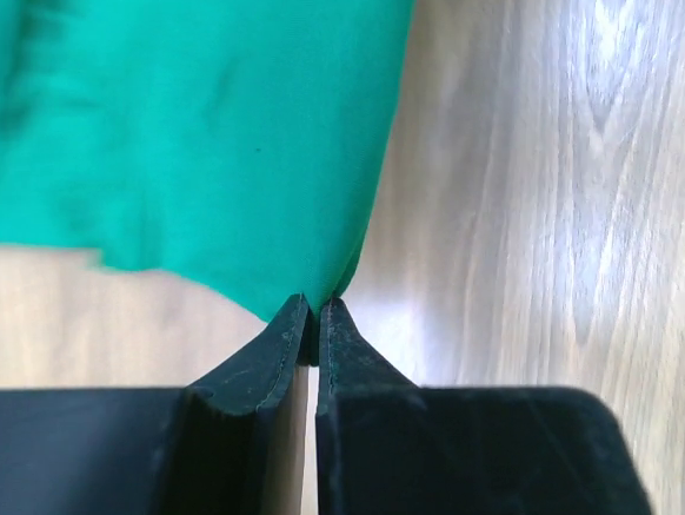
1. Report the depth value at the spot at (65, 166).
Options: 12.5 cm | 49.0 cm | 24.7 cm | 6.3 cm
24.7 cm
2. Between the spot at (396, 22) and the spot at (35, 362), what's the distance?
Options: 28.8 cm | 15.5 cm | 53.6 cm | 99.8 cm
28.8 cm
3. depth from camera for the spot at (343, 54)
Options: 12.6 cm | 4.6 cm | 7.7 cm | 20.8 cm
20.8 cm
